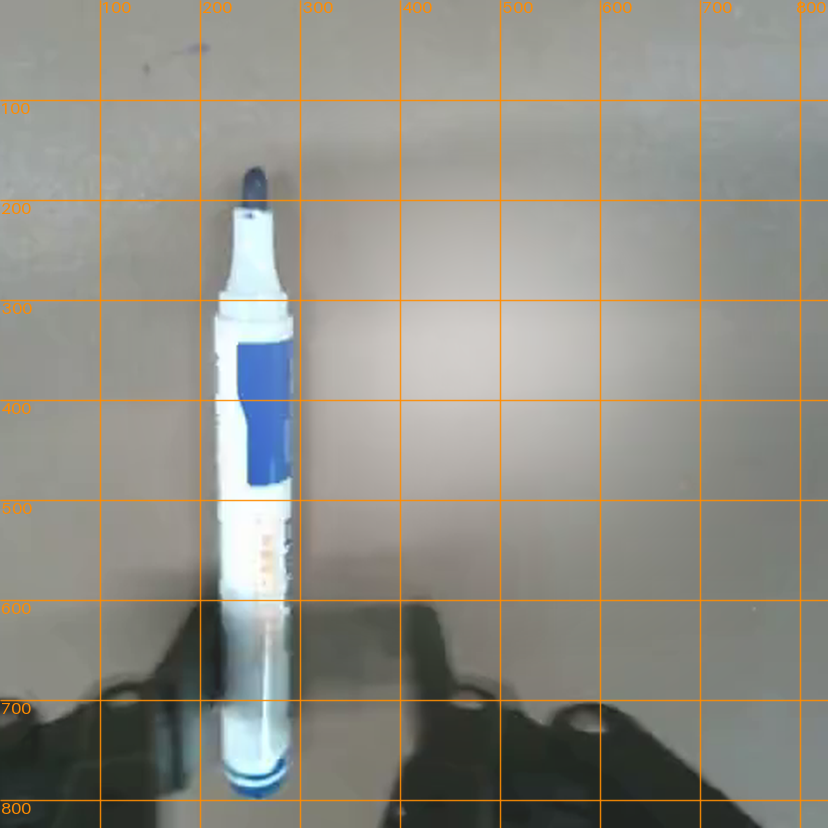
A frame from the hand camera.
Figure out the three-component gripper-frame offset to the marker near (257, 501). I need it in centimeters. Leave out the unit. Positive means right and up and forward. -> (-0.9, +3.9, -2.2)
